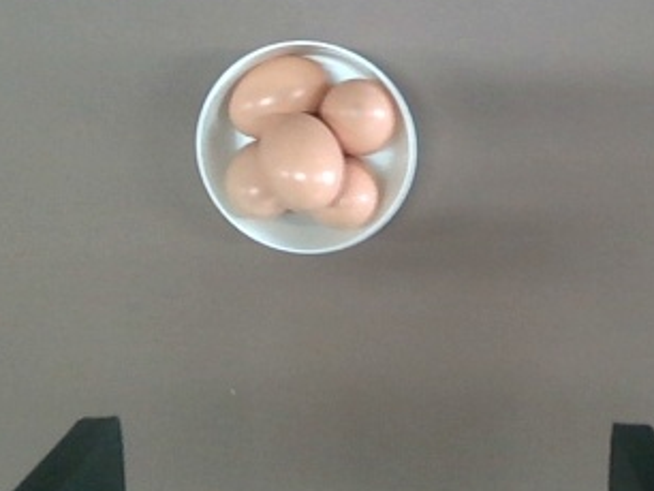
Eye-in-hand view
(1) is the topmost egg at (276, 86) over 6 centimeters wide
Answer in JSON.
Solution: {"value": false}
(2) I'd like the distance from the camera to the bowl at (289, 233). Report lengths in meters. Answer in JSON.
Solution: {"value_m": 0.468}
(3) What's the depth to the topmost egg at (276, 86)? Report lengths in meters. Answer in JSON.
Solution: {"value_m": 0.453}
